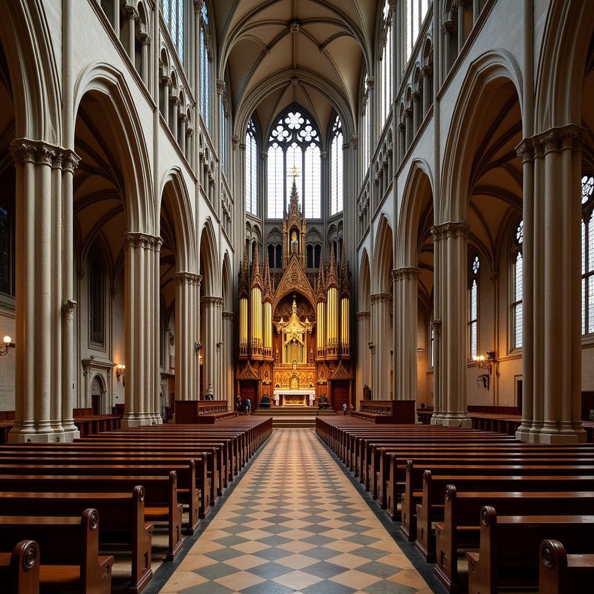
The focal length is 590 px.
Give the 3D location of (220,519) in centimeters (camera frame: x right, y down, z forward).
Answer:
(-100, 292, 779)

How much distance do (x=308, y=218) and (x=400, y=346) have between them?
20892 mm

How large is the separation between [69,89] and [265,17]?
23567 mm

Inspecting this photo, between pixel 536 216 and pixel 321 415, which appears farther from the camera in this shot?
pixel 321 415

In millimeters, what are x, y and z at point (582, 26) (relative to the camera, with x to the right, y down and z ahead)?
(4825, -4568, 10050)

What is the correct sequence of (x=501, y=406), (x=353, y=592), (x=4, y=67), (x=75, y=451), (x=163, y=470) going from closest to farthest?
1. (x=353, y=592)
2. (x=163, y=470)
3. (x=75, y=451)
4. (x=4, y=67)
5. (x=501, y=406)

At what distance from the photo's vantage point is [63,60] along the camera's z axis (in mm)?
10898

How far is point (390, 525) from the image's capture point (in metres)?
7.38

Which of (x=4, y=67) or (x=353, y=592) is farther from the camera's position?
(x=4, y=67)

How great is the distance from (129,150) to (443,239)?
9059 millimetres

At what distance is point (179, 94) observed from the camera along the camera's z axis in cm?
2120

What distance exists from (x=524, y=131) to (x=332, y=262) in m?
26.6

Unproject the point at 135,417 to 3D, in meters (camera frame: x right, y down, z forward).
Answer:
(-4.46, 3.32, 16.36)

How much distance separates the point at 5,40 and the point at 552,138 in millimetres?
9542

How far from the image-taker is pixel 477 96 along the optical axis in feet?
47.7

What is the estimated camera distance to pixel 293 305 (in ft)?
126

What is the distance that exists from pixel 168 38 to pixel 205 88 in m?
8.23

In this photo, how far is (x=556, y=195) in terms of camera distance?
10487mm

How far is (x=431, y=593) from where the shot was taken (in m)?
4.87

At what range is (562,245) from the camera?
10422 millimetres

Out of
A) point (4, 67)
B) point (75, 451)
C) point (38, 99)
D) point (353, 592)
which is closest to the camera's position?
point (353, 592)

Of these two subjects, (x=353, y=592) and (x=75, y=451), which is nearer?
(x=353, y=592)

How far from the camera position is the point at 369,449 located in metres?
10.0
